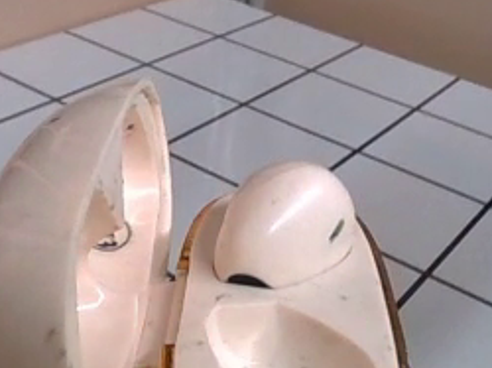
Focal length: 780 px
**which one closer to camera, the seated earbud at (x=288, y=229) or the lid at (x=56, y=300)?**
The lid

